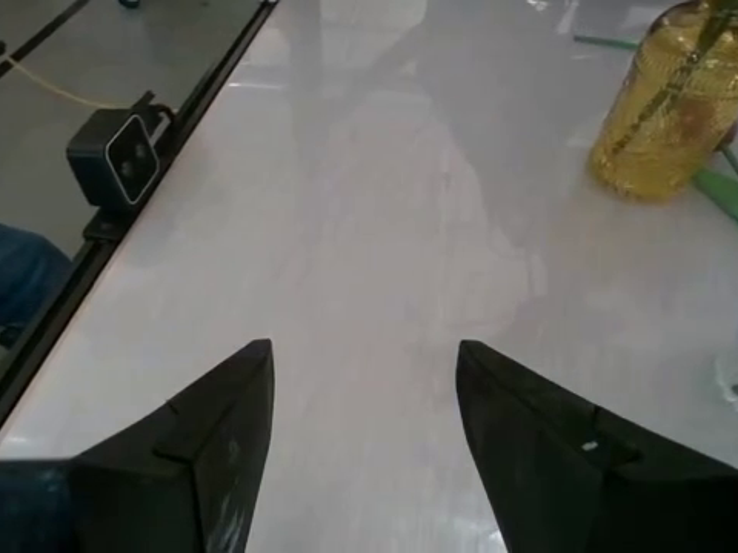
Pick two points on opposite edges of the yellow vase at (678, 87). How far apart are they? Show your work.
Physical size ≈ 6.7 cm
Endpoints: (634, 60), (736, 123)
Size in pixels = √((736 − 634)² + (123 − 60)²) = 120 px
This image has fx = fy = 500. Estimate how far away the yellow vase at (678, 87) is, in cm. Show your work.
Distance = focal length × physical size ÷ size in pixels = 500 × 6.7 ÷ 120 = 27.9 cm
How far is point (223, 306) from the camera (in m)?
0.271
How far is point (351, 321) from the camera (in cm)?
26.3
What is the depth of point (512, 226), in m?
0.305
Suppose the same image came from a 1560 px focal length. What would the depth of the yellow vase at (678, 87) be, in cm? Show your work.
Distance = focal length × physical size ÷ size in pixels = 1560 × 6.7 ÷ 120 = 87.1 cm
